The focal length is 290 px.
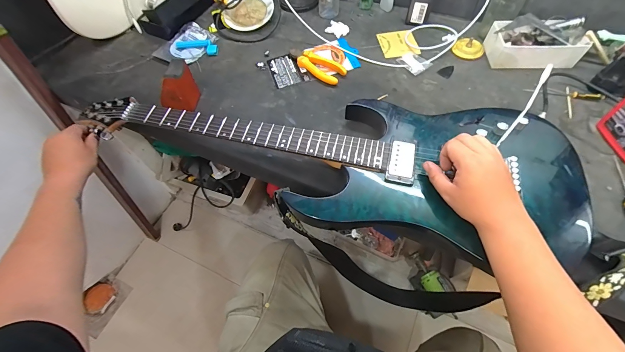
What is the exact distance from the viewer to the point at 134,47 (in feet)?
2.547

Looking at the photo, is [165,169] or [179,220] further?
[179,220]

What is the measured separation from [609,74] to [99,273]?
1650 millimetres

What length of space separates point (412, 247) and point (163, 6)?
1.122 m

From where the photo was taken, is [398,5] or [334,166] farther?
[398,5]

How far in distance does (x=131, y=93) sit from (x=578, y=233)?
89.8 centimetres

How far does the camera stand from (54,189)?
0.498 metres

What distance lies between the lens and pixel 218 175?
1082 mm

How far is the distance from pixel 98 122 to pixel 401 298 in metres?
0.854

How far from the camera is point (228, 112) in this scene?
2.065ft

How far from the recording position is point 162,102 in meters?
0.597

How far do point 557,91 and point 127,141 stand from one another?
127.9 centimetres

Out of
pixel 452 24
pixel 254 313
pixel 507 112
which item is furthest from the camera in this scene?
pixel 452 24

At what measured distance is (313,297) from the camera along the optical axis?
648 millimetres

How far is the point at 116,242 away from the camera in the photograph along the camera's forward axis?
3.575 feet

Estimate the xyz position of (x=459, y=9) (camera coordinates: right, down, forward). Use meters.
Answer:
(0.372, -0.420, 0.723)

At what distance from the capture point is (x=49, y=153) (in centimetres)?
53.9

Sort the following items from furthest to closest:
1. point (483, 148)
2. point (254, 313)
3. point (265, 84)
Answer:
point (265, 84) → point (254, 313) → point (483, 148)

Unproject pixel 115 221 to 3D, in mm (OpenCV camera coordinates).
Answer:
(-656, 150, 951)

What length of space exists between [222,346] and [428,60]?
763 millimetres

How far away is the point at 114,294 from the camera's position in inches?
49.09

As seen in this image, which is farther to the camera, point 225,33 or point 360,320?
point 360,320

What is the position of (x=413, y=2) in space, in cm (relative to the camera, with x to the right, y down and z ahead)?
(25.1, -42.8, 70.8)
